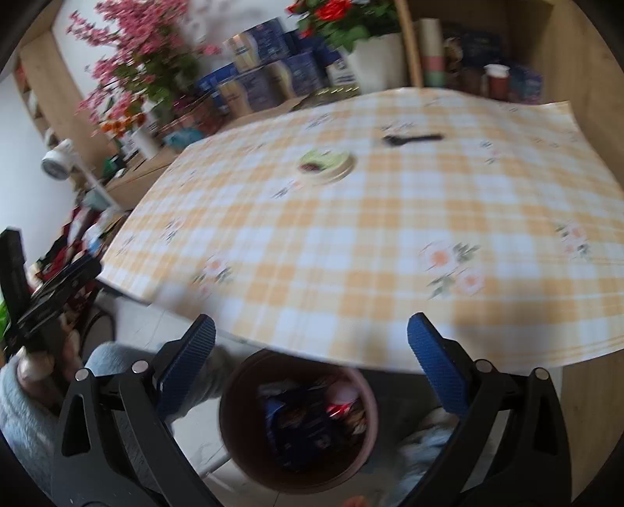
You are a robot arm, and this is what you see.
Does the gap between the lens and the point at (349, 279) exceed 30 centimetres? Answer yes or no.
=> No
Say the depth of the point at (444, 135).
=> 32.8 centimetres.
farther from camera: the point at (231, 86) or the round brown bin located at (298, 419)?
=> Looks like the point at (231, 86).
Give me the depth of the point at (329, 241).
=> Approximately 26.5 centimetres.
